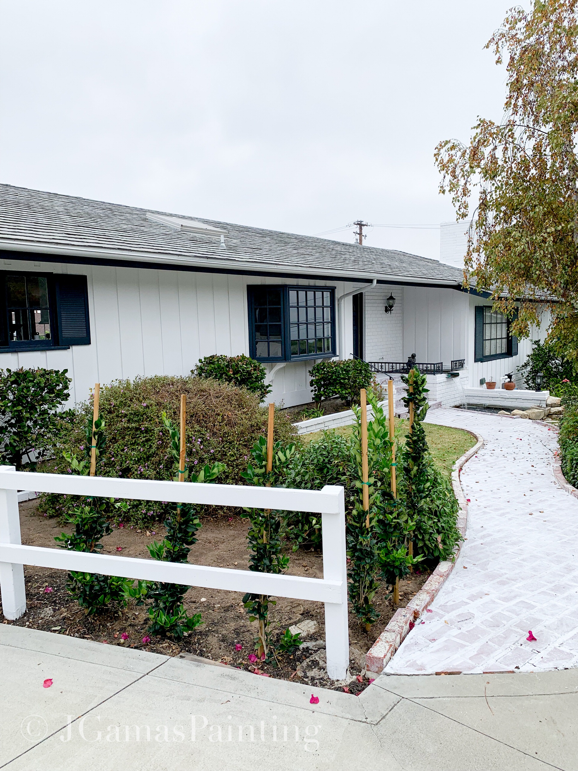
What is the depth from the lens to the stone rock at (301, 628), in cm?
361.9
